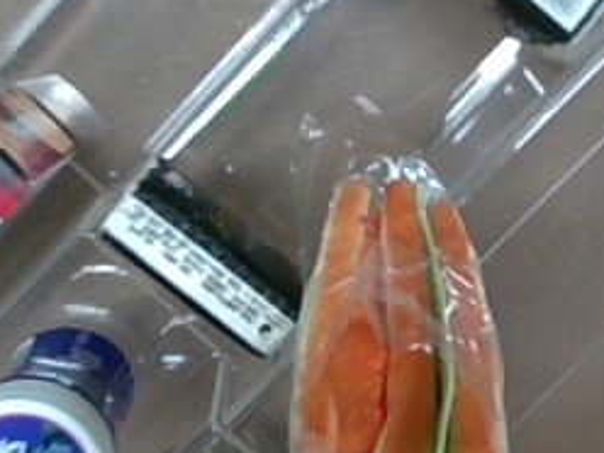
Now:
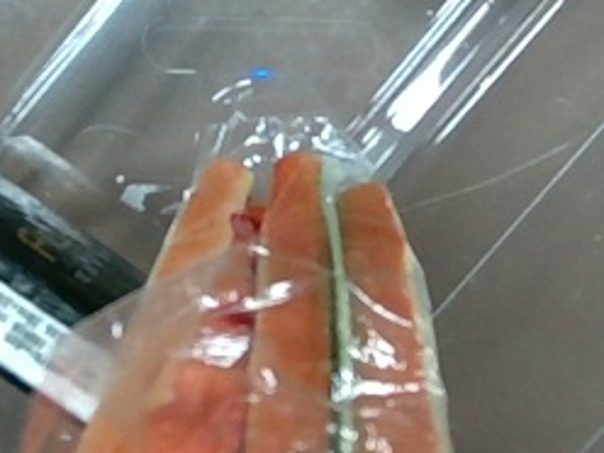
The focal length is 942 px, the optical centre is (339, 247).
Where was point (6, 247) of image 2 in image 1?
[204, 226]
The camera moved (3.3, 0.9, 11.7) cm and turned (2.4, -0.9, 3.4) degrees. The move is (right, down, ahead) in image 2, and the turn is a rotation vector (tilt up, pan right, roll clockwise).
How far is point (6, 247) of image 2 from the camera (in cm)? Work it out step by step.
In image 1: (204, 226)
Lens distortion: small
With the camera's turn undone = (204, 226) rotated by (-2.4, 0.9, -3.4) degrees = (219, 273)
Parallax in x = 219 - 6 = 213 px
Pixels from centre = 219 - 339 = -120 px
Depth = (focal length · move right - pixels from centre · move ahead) / parallax = (942 · 3.3 - (-120) · 11.7) / 213 = (3108.6 - (-1404)) / 213 = 4512.6 / 213 = 21.2 cm
